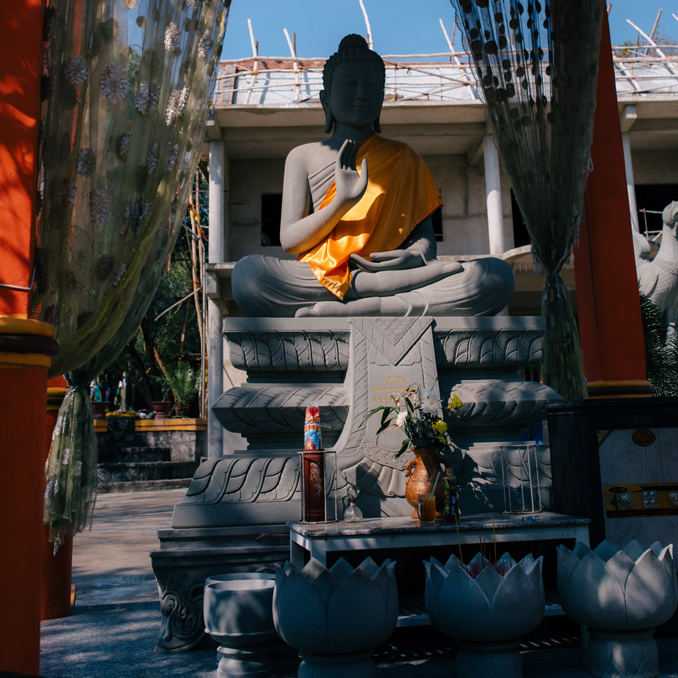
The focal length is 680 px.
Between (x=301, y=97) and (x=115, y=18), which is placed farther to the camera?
(x=301, y=97)

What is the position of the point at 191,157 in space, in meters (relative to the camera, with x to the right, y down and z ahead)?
(-0.65, -0.80, 3.00)

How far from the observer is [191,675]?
267 centimetres

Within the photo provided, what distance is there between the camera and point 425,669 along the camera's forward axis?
2.68m

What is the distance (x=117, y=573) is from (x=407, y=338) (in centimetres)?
297

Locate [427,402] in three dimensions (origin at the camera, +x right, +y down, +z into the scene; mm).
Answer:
(398, 288, 3051)

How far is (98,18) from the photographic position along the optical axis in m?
2.53

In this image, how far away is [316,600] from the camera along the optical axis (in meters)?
2.23

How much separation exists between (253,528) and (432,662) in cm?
102

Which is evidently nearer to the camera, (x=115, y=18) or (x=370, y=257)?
(x=115, y=18)

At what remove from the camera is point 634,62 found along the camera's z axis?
11742 millimetres

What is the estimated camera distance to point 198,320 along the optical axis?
15.4 metres

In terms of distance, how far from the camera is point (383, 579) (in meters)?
2.30

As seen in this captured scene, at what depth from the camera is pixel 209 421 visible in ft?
34.9

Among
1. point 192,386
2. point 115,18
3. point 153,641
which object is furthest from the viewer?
point 192,386

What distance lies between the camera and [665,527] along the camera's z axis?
9.58 feet

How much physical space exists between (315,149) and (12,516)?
12.2 ft

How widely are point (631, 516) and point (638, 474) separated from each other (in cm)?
18

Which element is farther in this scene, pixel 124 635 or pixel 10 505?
pixel 124 635

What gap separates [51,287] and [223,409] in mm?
1532

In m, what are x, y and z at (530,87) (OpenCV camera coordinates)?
(1.27, -1.67, 4.50)

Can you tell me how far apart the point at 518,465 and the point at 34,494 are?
2.38 metres

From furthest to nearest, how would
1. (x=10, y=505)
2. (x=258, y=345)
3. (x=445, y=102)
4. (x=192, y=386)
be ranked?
1. (x=192, y=386)
2. (x=445, y=102)
3. (x=258, y=345)
4. (x=10, y=505)
